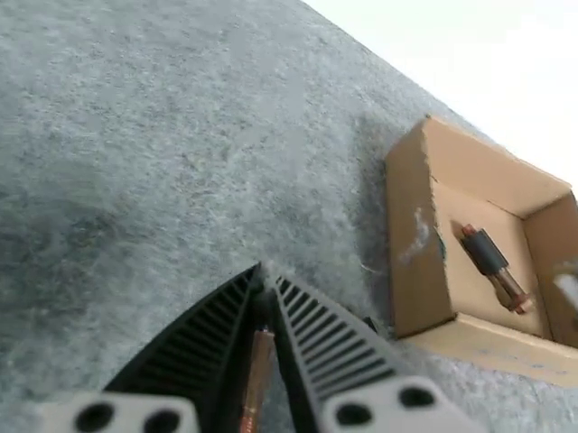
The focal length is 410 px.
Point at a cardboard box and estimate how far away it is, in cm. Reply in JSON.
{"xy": [411, 234], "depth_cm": 26.1}
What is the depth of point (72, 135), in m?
0.221
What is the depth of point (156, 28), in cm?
28.8
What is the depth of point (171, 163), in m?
0.239
